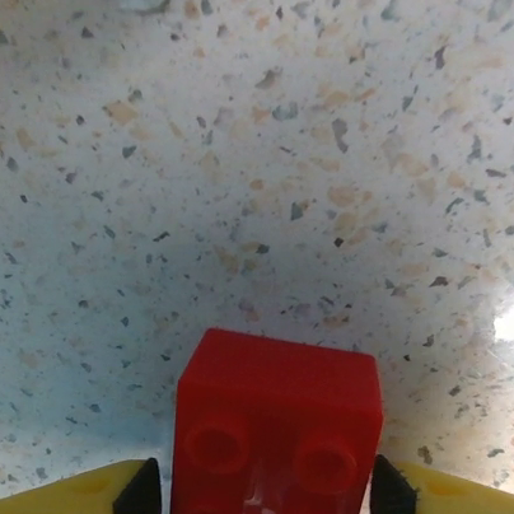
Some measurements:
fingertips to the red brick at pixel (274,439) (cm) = 2.1
